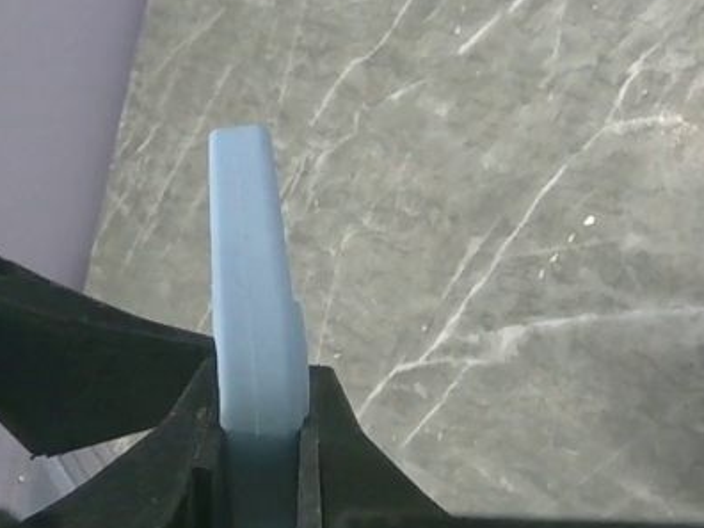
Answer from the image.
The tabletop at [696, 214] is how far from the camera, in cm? Close to 27.6 cm.
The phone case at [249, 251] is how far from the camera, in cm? Close to 12.1 cm.
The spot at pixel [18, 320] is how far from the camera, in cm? Close to 18.0 cm.
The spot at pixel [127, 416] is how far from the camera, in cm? Close to 20.9 cm.
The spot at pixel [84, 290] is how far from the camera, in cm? Close to 63.7 cm.
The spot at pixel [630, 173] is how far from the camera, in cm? Close to 29.4 cm.
